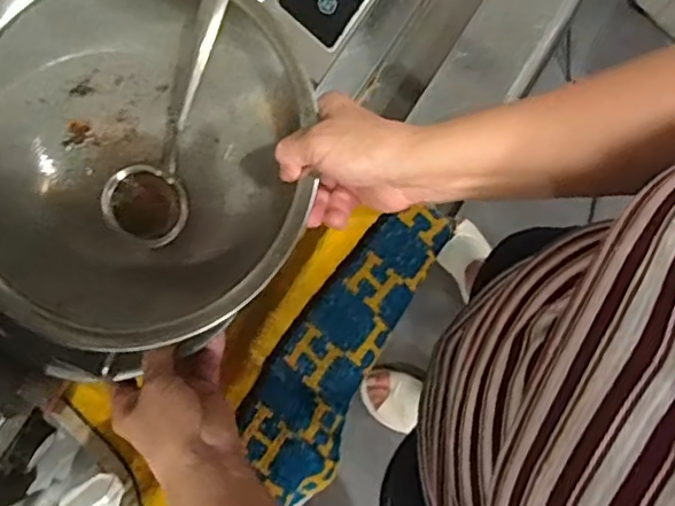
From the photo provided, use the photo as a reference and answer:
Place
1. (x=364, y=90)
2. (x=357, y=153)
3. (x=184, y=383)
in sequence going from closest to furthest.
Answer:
(x=357, y=153)
(x=184, y=383)
(x=364, y=90)

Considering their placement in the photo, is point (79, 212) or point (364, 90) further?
point (364, 90)

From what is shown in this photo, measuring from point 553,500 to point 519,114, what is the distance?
232 mm

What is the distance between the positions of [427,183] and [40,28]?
1.003 ft

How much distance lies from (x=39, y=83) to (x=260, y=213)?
207 millimetres

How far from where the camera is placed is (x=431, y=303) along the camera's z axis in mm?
1360

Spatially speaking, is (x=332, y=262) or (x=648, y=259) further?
(x=332, y=262)

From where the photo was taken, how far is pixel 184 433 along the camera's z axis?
44.1cm

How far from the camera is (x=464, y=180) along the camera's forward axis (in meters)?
0.407

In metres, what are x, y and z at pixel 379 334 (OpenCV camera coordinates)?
(0.032, 0.061, 0.531)

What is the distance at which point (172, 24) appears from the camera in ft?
1.615

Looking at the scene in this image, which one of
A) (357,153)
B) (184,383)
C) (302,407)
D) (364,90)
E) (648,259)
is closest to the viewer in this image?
(648,259)

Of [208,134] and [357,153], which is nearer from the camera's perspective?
[357,153]

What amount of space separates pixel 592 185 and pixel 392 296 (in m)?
0.193

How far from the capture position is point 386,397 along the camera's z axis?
1.240m

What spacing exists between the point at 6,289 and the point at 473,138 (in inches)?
13.19

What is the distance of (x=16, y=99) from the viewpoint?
0.506 meters

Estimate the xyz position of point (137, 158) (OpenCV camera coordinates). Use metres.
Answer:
(-0.164, -0.078, 0.532)

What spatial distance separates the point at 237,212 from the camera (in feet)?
1.685

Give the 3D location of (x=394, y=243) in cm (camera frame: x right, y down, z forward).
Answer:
(4.5, -0.9, 54.0)

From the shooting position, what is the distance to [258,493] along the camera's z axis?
43.5 cm

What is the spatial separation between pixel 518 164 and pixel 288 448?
0.279m

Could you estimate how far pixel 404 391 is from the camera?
1243 millimetres
